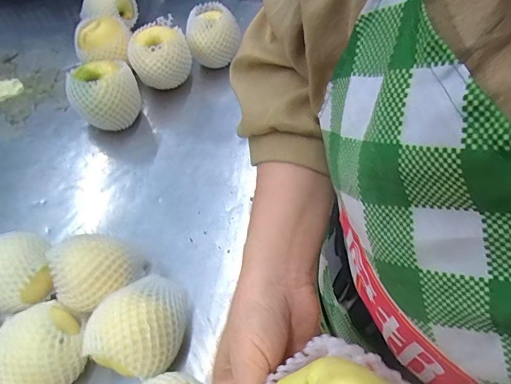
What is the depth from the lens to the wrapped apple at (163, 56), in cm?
64.8
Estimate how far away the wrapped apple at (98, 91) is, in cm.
59.5
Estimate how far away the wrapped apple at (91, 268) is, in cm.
45.1
